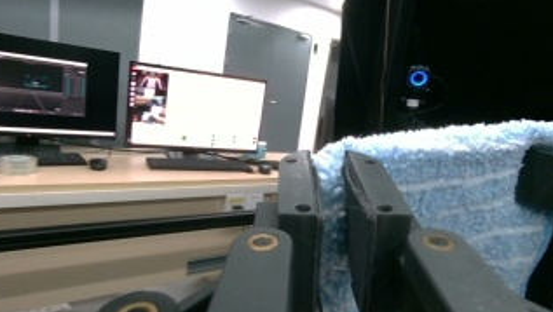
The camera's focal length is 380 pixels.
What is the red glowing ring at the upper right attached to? The glowing ring is blue, not red; it's on a dark device.
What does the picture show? A dark gripper is at a light blue, fluffy cloth, with a desk holding two monitors and keyboards behind it.
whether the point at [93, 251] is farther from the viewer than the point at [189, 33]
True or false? false
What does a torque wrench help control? How tightly a fastener is turned.
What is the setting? It looks like an indoor office or lab with a computer desk.
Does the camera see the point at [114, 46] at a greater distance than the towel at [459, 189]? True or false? true
